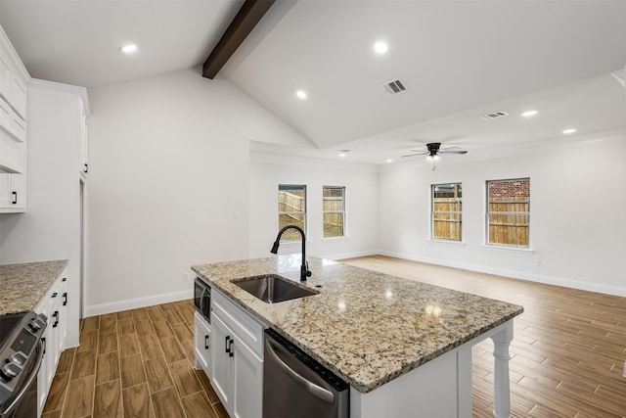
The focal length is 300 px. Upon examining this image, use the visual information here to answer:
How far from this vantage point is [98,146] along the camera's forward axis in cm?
388

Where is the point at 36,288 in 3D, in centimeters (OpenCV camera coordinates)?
(-179, 51, 196)

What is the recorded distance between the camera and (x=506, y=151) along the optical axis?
5.92 metres

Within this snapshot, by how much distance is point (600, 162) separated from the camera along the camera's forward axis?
489 cm

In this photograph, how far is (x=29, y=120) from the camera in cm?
268

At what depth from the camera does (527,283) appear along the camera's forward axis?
552 cm

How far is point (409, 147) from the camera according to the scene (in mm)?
5902

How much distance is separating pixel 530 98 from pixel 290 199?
488cm

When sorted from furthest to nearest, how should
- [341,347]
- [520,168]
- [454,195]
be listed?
[454,195] > [520,168] > [341,347]

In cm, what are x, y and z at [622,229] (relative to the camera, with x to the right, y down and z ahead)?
(479, 32, 469)

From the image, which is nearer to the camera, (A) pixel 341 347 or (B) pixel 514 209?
(A) pixel 341 347

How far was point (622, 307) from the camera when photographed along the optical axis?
13.7 feet

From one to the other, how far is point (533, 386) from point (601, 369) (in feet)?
2.59

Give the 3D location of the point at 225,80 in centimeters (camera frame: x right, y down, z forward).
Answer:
(-140, -205, 485)

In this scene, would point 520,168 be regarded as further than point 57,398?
Yes

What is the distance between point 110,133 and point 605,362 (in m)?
5.92

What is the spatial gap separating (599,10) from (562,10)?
221 millimetres

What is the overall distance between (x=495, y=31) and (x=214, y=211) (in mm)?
4079

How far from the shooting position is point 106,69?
3484mm

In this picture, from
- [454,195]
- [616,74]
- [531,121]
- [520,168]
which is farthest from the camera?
[454,195]

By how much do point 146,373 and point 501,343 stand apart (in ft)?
8.72

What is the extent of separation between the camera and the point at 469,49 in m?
2.89

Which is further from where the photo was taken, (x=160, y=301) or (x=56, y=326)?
(x=160, y=301)
